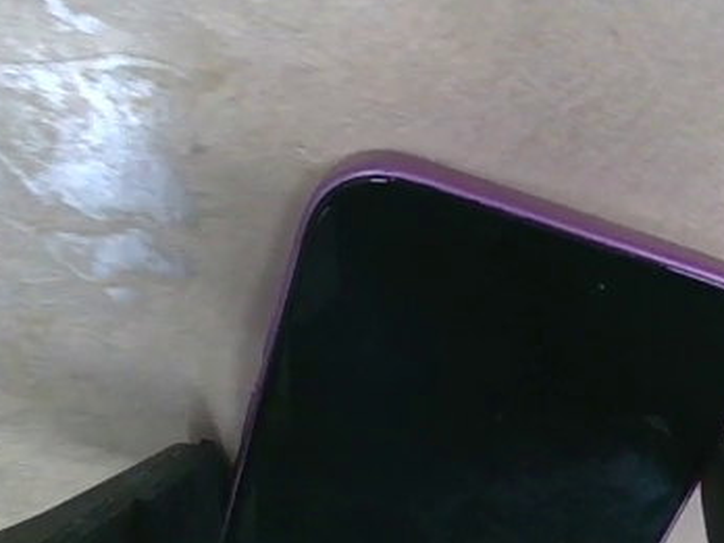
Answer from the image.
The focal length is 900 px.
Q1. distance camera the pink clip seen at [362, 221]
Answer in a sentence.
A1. I can't spot any pink clip.

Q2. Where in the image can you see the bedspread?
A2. No bedspread in view, so I can't say.

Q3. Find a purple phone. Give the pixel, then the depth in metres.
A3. [492, 462], 0.140 m

